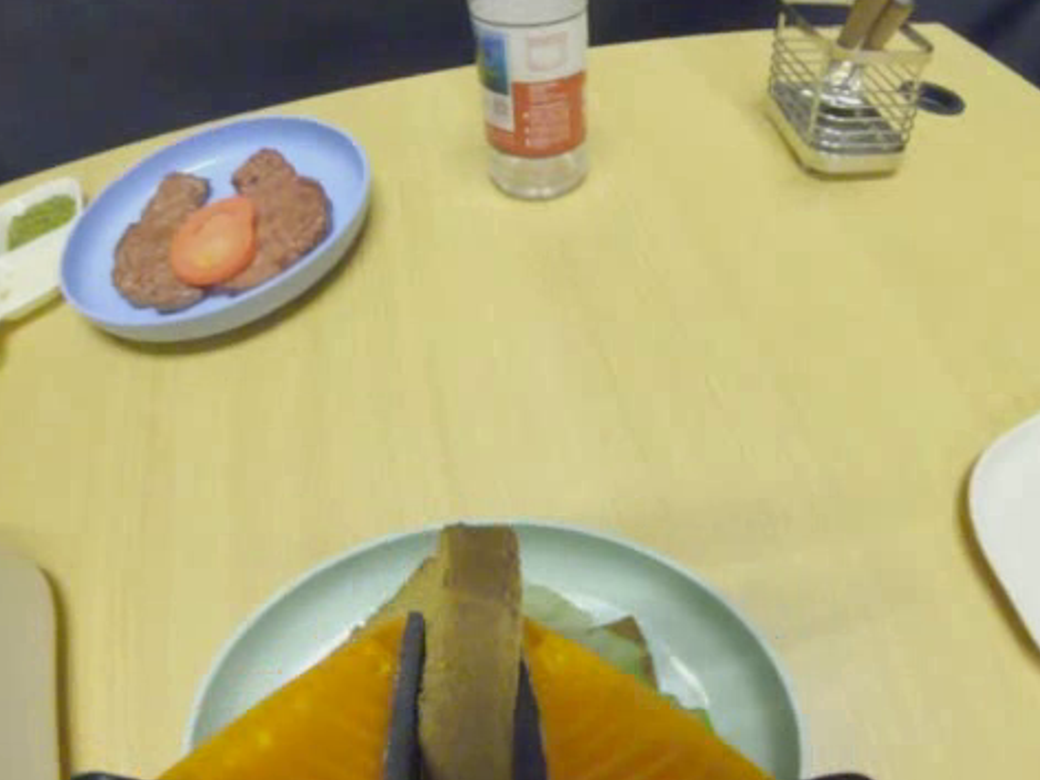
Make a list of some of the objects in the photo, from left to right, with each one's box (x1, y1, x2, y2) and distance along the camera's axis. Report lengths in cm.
1. blue plate: [62, 117, 370, 342]; 46.4 cm
2. brown meat patty: [112, 172, 209, 313]; 39.8 cm
3. tomato slice: [167, 196, 258, 286]; 39.6 cm
4. brown meat patty: [216, 148, 333, 293]; 42.1 cm

